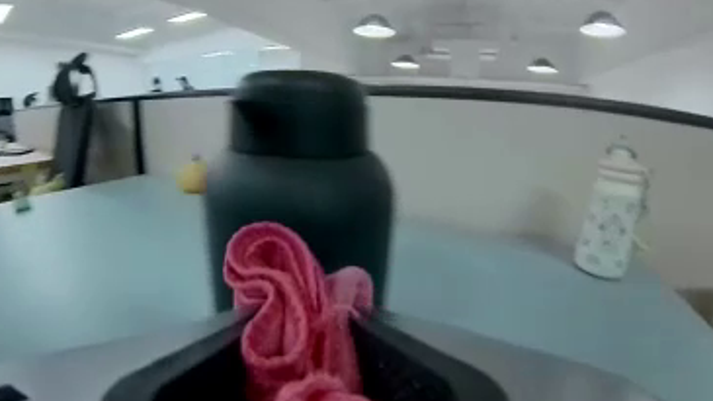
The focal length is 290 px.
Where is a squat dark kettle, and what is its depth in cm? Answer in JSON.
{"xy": [301, 182], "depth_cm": 15.3}
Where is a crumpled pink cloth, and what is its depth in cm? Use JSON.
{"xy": [307, 370], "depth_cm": 7.6}
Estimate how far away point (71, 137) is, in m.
0.79
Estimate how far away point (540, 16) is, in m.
4.28
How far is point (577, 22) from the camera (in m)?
3.88
